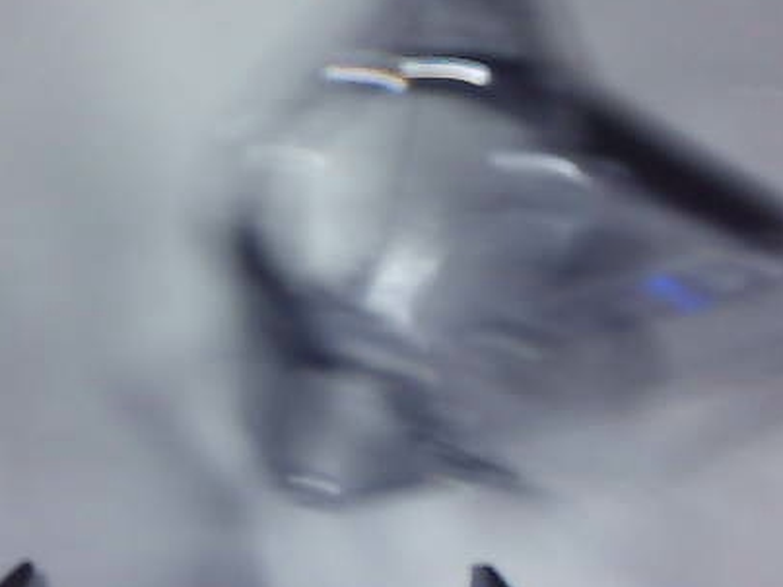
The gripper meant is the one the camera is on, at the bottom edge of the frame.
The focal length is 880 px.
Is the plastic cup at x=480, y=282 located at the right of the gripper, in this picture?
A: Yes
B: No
A
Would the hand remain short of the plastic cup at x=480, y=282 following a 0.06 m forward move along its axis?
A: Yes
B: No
A
